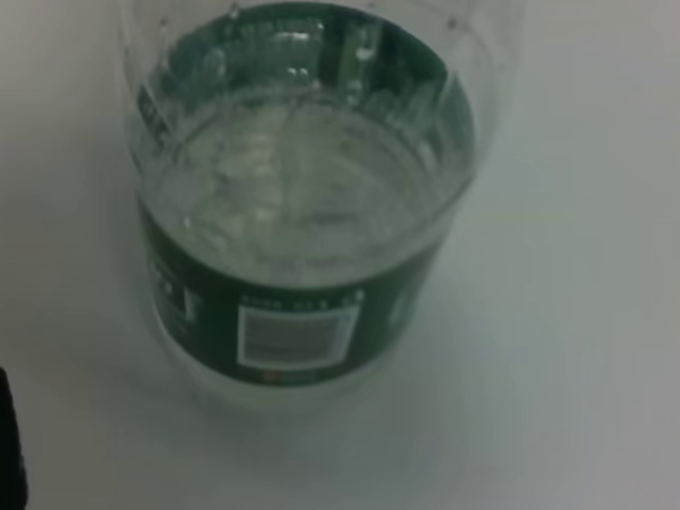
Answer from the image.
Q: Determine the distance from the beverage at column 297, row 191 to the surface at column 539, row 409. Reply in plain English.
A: 7.5 centimetres or so.
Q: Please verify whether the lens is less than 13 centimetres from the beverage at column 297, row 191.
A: No
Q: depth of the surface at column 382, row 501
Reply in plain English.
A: Looks like 19.6 centimetres.
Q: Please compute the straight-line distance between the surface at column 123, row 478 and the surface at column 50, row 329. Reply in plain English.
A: I get 3.8 centimetres.
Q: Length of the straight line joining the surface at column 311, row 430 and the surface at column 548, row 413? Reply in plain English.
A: roughly 5.5 centimetres
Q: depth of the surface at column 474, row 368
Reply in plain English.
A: 21.2 centimetres, roughly.
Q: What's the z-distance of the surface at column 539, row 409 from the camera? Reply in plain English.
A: I'd say 20.9 centimetres.
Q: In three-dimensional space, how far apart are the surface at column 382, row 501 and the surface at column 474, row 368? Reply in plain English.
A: Looks like 3.8 centimetres.
